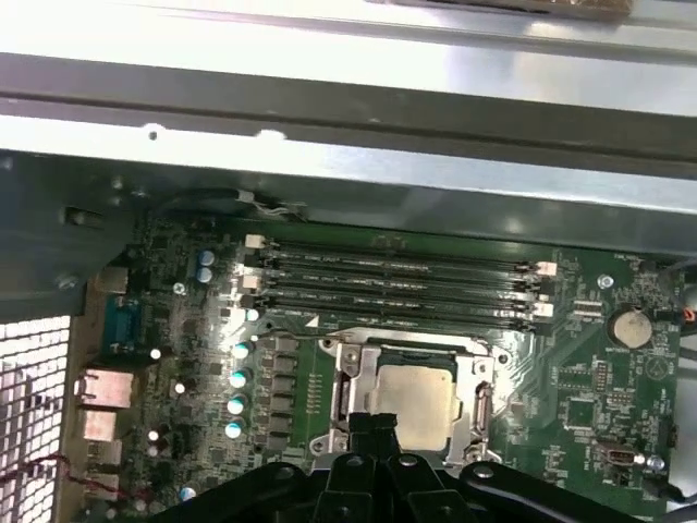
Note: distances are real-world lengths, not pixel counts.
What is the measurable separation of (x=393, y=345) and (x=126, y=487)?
0.513 ft

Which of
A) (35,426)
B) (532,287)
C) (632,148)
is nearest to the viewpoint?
(632,148)

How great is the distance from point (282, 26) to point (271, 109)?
21.3 centimetres

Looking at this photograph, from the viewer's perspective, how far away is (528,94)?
261 mm

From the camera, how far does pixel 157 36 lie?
0.259m

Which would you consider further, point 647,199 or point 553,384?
point 553,384

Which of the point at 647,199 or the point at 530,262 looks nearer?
the point at 647,199

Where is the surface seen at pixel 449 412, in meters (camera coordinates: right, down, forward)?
(0.053, 0.075, 0.223)

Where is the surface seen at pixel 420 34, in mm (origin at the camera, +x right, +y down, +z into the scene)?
(46, -141, 260)

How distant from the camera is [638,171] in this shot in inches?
3.29

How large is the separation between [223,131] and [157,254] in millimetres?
169

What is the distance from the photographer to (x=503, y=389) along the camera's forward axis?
0.231 metres

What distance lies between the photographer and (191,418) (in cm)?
23.0

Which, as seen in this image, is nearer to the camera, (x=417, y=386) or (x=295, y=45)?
(x=417, y=386)

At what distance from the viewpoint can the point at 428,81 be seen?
10.28 inches

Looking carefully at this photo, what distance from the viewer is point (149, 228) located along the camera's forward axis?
0.764ft

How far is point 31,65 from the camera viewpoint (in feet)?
0.274

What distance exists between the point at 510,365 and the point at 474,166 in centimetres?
17.6

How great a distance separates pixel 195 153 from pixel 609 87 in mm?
274

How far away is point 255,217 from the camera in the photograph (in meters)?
0.229

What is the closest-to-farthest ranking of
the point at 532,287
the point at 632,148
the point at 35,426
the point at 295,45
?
the point at 632,148 → the point at 35,426 → the point at 532,287 → the point at 295,45

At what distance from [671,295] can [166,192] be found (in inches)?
10.23

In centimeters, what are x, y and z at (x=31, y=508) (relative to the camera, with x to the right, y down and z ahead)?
(-13.2, 10.2, 18.0)
